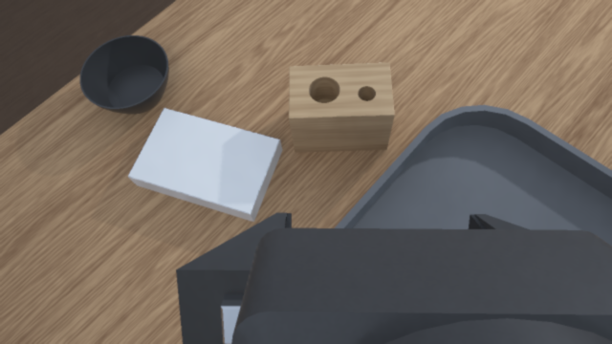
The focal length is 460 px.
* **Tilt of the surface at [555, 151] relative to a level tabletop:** 90°
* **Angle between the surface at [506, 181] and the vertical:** 90°
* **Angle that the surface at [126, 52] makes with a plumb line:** 24°
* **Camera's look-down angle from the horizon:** 66°
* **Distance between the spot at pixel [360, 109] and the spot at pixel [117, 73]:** 27 cm
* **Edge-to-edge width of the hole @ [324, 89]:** 3 cm
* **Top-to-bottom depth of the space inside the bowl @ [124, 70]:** 3 cm
